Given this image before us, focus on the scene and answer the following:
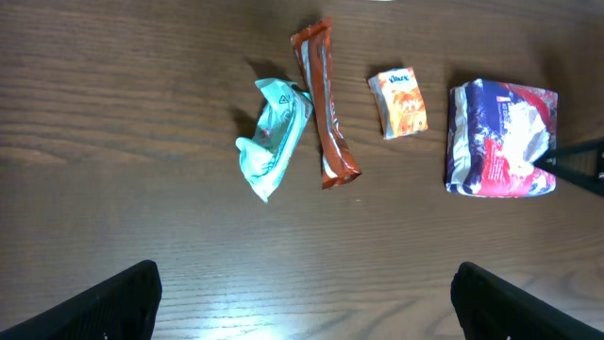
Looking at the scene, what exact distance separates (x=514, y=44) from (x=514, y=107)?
135mm

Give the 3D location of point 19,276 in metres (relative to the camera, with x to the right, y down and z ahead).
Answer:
(-0.254, 0.093, 0.270)

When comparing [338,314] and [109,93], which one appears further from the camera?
[338,314]

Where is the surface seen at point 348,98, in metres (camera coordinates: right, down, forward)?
(0.051, -0.084, 0.357)

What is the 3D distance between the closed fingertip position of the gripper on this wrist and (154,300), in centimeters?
4.7

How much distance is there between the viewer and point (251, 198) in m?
0.326

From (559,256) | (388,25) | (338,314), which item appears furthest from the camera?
(559,256)

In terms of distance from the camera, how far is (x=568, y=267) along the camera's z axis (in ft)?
1.463

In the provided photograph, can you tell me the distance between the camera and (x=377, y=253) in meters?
0.364

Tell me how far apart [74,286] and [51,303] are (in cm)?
2.2

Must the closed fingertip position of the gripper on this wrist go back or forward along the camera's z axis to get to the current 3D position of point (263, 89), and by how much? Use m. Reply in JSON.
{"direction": "forward", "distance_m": 0.190}

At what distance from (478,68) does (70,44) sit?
0.470m

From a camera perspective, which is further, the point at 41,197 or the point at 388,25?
the point at 388,25

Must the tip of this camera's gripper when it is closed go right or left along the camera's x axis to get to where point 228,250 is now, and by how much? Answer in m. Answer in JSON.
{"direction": "left", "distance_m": 0.078}

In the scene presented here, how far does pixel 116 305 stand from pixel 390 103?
0.313 m

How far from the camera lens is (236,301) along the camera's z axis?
0.320 metres

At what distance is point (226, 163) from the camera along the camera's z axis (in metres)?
0.319

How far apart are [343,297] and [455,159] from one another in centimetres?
21.1

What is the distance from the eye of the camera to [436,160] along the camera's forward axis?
38.8 centimetres

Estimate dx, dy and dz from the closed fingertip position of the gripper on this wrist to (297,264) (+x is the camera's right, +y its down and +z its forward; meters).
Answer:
(-0.007, 0.070, 0.242)

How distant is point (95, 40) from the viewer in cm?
28.8

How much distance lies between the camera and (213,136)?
12.44 inches

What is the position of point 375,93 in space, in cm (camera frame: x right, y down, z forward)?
(8.1, -8.9, 35.1)

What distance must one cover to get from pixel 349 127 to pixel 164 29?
22.0 centimetres

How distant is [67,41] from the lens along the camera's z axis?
0.925 feet

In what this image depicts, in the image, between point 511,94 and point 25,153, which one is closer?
point 25,153

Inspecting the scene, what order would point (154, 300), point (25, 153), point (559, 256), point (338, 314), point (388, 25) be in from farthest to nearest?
point (559, 256), point (388, 25), point (338, 314), point (25, 153), point (154, 300)
